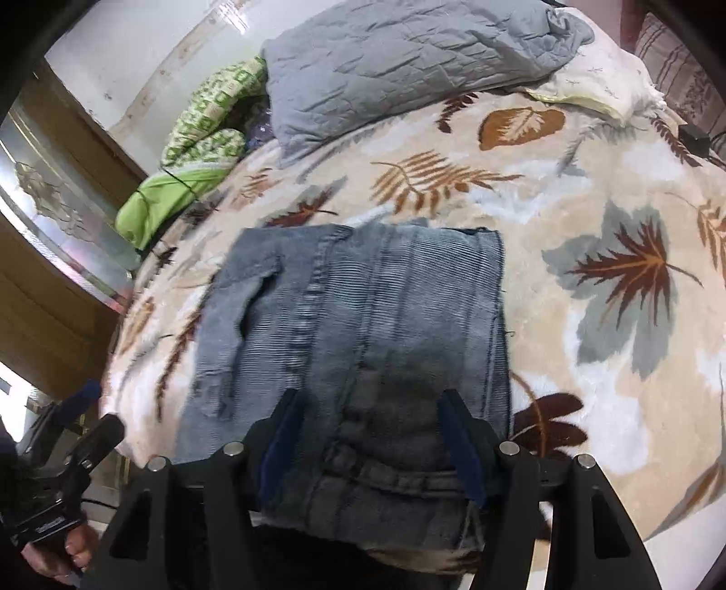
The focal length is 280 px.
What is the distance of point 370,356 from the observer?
139mm

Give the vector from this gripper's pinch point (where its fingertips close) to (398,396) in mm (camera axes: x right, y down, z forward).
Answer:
(13, 0, 1)

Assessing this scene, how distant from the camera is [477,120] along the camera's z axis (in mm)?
299

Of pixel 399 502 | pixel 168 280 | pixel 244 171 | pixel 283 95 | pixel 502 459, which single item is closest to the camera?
pixel 502 459

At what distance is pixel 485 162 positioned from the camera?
0.247 metres

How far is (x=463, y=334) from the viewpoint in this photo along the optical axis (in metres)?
0.138

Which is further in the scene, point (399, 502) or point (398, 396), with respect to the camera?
point (398, 396)

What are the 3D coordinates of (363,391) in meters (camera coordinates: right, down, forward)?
(-0.002, 0.035, 0.133)

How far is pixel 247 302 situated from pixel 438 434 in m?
0.146

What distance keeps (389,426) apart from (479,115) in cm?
42.1

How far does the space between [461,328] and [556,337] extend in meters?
0.064

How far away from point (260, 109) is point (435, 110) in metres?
0.557

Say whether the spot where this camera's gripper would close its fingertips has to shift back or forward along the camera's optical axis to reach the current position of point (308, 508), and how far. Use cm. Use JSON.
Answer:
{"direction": "back", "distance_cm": 2.3}

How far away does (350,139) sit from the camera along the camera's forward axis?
414mm

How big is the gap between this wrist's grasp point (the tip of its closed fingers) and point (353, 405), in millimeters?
10

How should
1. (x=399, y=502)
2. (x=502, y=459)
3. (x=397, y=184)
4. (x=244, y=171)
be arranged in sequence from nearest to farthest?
(x=502, y=459) → (x=399, y=502) → (x=397, y=184) → (x=244, y=171)

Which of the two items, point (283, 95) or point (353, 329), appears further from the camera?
point (283, 95)

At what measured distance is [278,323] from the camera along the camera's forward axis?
158 mm

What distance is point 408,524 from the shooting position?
0.094 meters

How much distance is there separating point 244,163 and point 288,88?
242 millimetres

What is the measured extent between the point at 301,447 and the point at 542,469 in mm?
108

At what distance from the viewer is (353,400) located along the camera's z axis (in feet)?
0.433

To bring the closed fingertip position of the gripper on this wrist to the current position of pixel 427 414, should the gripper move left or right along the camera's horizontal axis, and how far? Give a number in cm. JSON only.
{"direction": "right", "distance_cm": 2.7}

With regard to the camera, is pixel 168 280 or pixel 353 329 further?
pixel 168 280

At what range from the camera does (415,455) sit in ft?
0.380

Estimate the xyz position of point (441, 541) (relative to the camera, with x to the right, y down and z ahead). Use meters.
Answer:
(0.031, 0.092, 0.087)

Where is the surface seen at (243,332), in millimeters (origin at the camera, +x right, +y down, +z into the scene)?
(-79, 8, 166)
